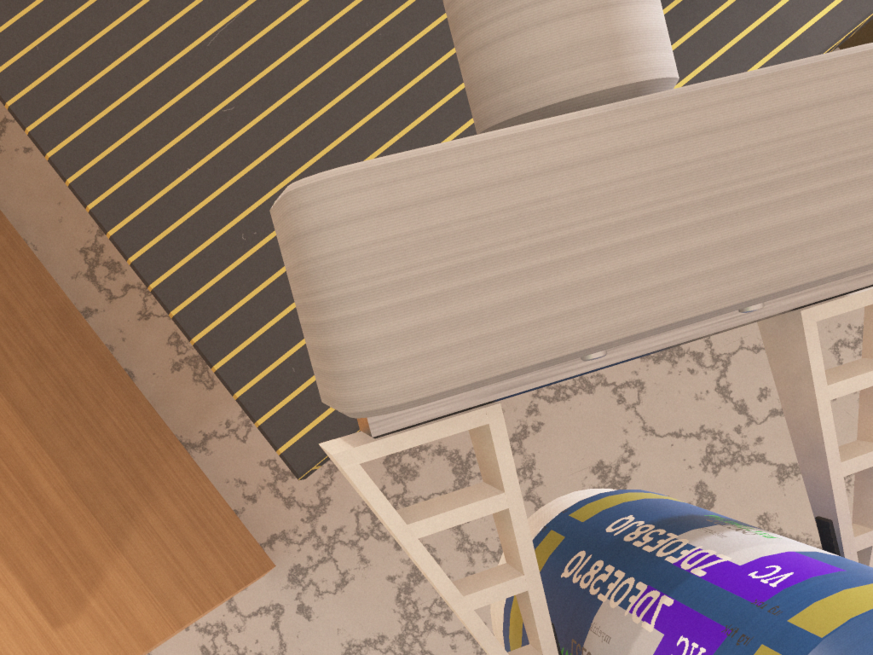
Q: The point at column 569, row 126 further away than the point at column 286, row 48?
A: nope
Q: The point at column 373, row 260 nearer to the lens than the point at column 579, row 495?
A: yep
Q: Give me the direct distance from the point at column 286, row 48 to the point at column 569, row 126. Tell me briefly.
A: About 38.6 cm apart.
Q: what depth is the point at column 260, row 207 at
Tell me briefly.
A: Close to 51.9 cm.
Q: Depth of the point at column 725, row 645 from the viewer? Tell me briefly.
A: Roughly 16.3 cm.
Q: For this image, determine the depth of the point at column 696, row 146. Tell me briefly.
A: About 18.2 cm from the camera.
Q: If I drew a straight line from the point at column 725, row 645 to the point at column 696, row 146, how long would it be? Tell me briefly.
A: About 8.7 cm apart.
